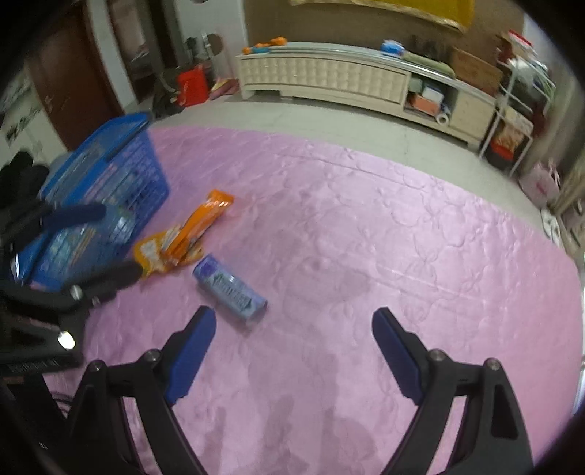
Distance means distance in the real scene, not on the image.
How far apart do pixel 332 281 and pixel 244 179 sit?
18.5 cm

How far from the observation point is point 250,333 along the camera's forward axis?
195 millimetres

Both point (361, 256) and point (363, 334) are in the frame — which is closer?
point (363, 334)

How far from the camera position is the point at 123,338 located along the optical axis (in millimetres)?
189

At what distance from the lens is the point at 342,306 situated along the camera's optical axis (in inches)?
8.01

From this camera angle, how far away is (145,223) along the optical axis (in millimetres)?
263

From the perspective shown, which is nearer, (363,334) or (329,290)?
(363,334)

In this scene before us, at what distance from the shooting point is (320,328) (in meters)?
0.194

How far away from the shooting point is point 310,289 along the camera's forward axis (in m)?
0.214

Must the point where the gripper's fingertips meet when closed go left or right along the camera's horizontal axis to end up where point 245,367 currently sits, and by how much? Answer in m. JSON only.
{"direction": "left", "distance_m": 0.045}

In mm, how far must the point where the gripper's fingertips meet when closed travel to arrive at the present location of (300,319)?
77

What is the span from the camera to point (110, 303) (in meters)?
0.210

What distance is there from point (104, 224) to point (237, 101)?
5.313 feet

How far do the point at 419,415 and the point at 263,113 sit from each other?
59.44 inches

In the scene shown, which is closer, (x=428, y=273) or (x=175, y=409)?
(x=175, y=409)

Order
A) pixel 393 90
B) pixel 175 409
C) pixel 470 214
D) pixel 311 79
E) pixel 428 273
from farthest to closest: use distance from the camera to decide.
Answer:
1. pixel 311 79
2. pixel 393 90
3. pixel 470 214
4. pixel 428 273
5. pixel 175 409

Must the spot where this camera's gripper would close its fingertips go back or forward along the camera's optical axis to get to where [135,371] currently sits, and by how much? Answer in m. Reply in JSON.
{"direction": "back", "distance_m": 0.072}

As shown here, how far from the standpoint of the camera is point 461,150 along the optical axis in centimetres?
100.3

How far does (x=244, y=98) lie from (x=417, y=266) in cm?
170.7

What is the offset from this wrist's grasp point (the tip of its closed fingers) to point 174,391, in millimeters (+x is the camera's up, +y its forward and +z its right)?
(-14, -71, -43)

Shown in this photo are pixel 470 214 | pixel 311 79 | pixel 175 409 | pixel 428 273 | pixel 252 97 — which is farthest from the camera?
pixel 252 97

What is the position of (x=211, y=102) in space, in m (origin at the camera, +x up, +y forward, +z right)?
(1.174, 1.437, -0.667)

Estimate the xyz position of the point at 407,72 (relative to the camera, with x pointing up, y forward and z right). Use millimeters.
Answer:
(981, 837, 637)

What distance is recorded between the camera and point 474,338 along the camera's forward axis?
169 millimetres

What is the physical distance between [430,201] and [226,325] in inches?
11.54

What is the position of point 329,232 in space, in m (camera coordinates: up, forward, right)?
(0.017, 0.245, 0.040)

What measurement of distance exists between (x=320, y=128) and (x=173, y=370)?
4.141 ft
